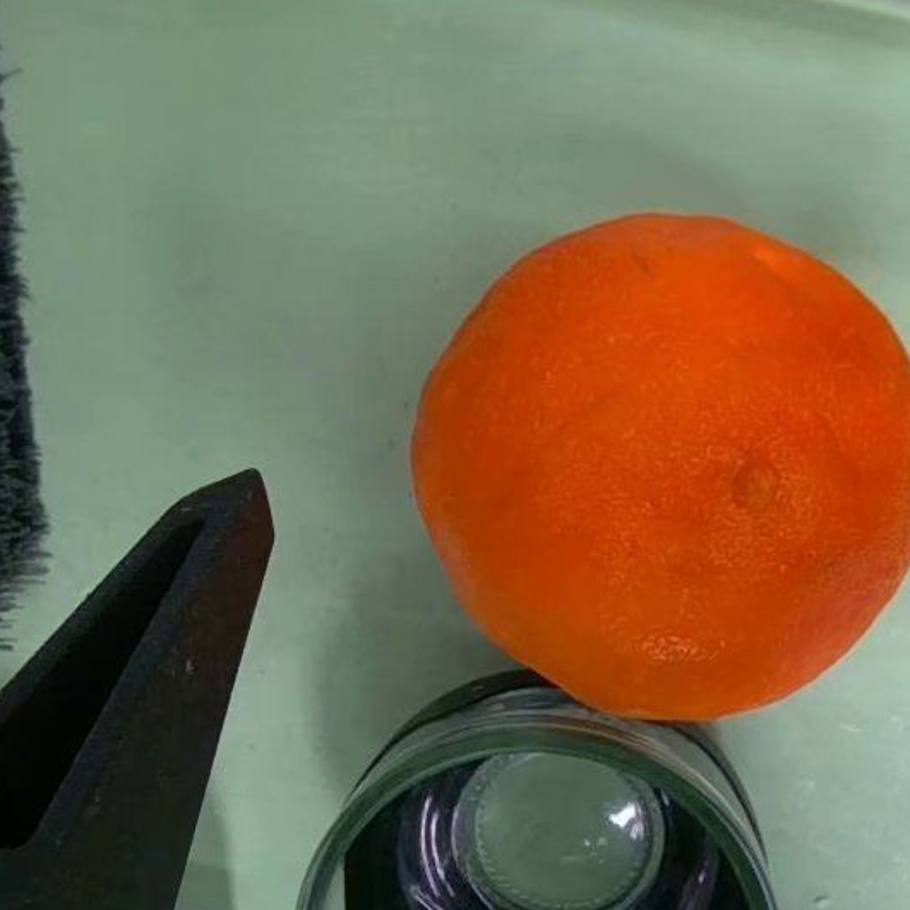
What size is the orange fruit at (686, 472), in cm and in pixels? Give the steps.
Actual span ≈ 6.7 cm
Edge pixels: (459, 327), (888, 601)
Span in the image = √((888 − 459)² + (601 − 327)²) = 509 px
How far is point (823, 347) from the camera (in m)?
0.136
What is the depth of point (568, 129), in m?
0.193
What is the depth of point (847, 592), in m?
0.140
